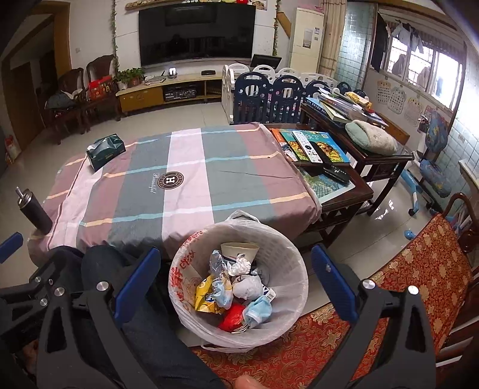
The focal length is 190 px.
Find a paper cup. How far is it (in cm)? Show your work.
Position in the image: (239, 250)
Edges: (220, 246), (256, 254)
Size in pixels = √((256 - 220)² + (254 - 246)²) = 37 px
Physical size ≈ 9.3 cm
Distance from the camera = focal length × physical size / size in pixels = 190 × 9.3 / 37 = 47.8 cm
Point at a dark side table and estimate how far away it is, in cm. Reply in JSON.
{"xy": [338, 197], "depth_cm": 53.2}
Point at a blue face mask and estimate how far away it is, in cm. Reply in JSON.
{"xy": [259, 310], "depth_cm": 33.7}
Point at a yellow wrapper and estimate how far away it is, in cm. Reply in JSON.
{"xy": [202, 293], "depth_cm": 37.2}
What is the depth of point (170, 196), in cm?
49.6
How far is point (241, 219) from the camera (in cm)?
45.4
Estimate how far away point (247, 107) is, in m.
1.709
